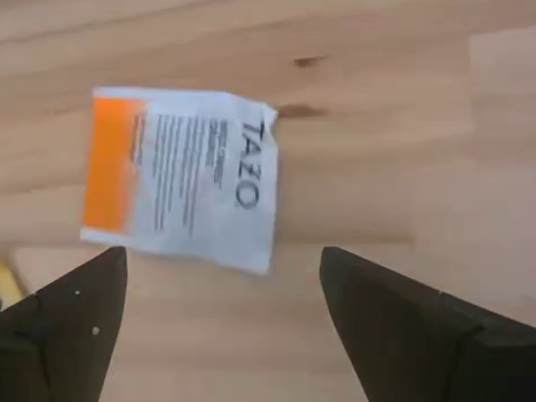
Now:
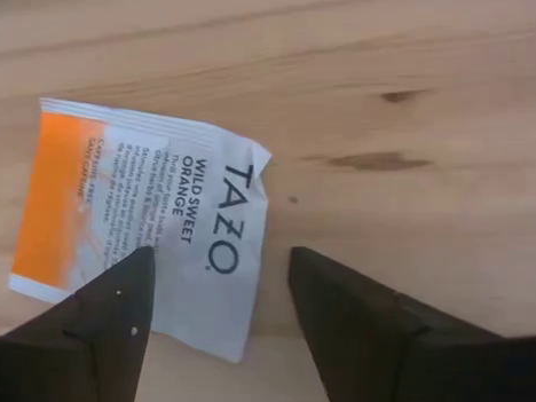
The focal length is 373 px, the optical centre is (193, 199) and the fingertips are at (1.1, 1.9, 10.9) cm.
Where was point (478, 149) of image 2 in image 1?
[364, 99]
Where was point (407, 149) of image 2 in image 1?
[319, 101]
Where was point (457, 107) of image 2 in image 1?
[347, 68]
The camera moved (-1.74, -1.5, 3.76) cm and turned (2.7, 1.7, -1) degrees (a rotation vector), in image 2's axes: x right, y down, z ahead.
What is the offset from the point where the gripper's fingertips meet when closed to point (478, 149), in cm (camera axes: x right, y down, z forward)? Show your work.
In image 1: (364, 99)
Lens distortion: small
With the camera's turn undone = (364, 99) rotated by (-2.7, -1.7, 1) degrees = (350, 122)
Shift in x = 350 - 478 = -128 px
Pixels from centre = 350 - 193 = 157 px
Depth = (focal length * move right - pixels from centre * move ahead) / shift = (373 * (-1.74) - 157 * 3.76) / (-128) = (-649.02 - 590.32) / (-128) = -1239.34 / (-128) = 9.7 cm
Right of the camera = (x - centre x) * depth / focal length = (478 - 193) * 9.7 / 373 = 7.4 cm
Down from the camera = (y - centre y) * depth / focal length = (149 - 199) * 9.7 / 373 = -1.3 cm
From the fingertips = (right, down, depth) - fingertips = (7.4, -1.3, 9.7) - (1.1, 1.9, 10.9) = (6.3, -3.2, -1.2) cm
Would the fingertips close on that exact spot? no
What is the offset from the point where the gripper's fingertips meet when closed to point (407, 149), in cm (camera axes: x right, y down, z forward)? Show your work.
In image 1: (319, 101)
Lens distortion: small
With the camera's turn undone = (319, 101) rotated by (-2.7, -1.7, 1) degrees = (307, 122)
Shift in x = 307 - 407 = -100 px
Pixels from centre = 307 - 193 = 114 px
Depth = (focal length * move right - pixels from centre * move ahead) / shift = (373 * (-1.74) - 114 * 3.76) / (-100) = (-649.02 - 428.64) / (-100) = -1077.66 / (-100) = 10.8 cm
Right of the camera = (x - centre x) * depth / focal length = (407 - 193) * 10.8 / 373 = 6.2 cm
Down from the camera = (y - centre y) * depth / focal length = (149 - 199) * 10.8 / 373 = -1.4 cm
From the fingertips = (right, down, depth) - fingertips = (6.2, -1.4, 10.8) - (1.1, 1.9, 10.9) = (5.1, -3.3, -0.1) cm
Would the fingertips close on that exact spot? no
